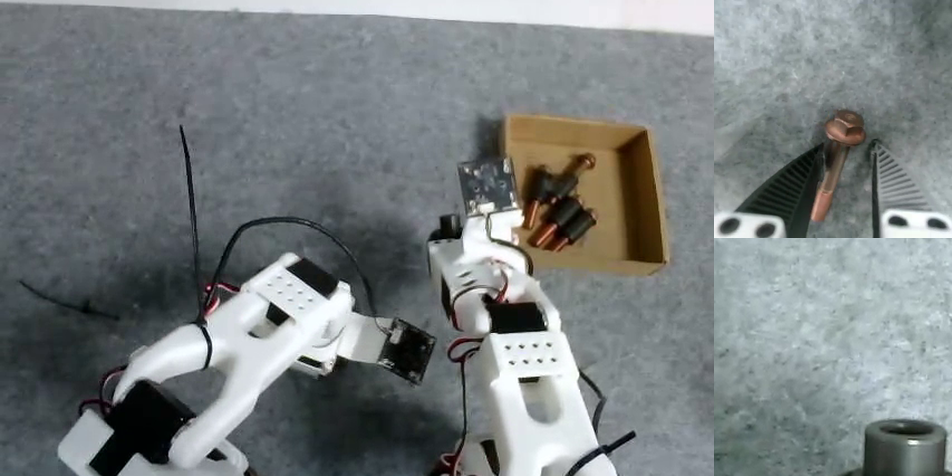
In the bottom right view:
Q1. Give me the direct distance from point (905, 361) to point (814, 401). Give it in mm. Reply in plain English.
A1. About 39 mm, straight-line.

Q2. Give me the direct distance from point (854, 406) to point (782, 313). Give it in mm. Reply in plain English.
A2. About 51 mm, straight-line.

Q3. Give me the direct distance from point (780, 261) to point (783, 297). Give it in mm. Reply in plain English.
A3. About 18 mm, straight-line.

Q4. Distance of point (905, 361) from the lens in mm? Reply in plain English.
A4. 202 mm, roughly.

